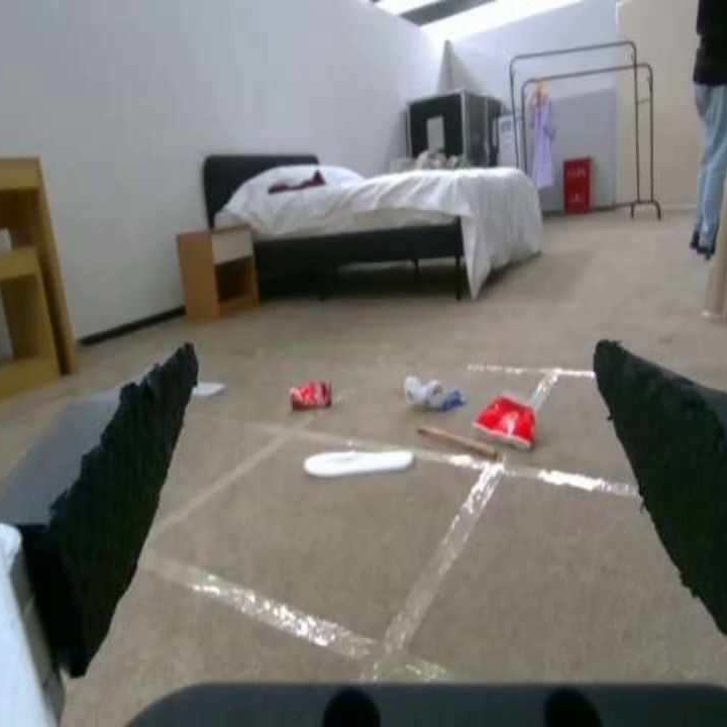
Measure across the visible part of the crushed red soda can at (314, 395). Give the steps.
Physical span ≈ 13.6 cm
Edge pixels: (290, 395), (331, 395)
Apparent span = 331 − 290 = 41 px
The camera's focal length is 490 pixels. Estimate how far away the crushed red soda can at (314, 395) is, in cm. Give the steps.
Distance = focal length × physical span ÷ apparent span = 490 × 13.6 ÷ 41 = 162.5 cm
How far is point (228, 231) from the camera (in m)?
3.24
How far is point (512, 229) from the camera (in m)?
3.38
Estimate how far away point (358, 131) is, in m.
5.43
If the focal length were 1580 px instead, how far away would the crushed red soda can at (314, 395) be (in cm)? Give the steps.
Distance = focal length × physical span ÷ apparent span = 1580 × 13.6 ÷ 41 = 524.1 cm
